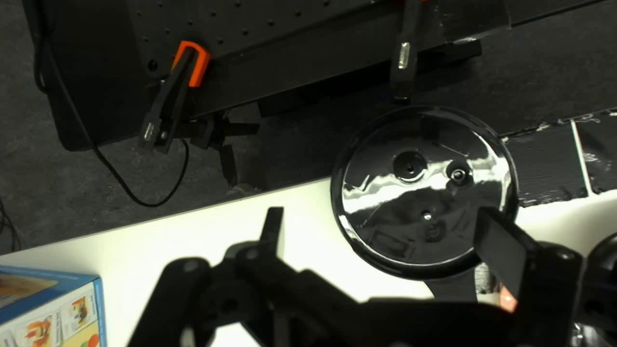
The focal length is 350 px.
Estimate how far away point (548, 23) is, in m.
0.883
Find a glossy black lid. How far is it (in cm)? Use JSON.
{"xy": [425, 166], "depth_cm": 24.0}
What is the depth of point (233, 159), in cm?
113.2
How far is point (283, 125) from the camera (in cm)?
107.1
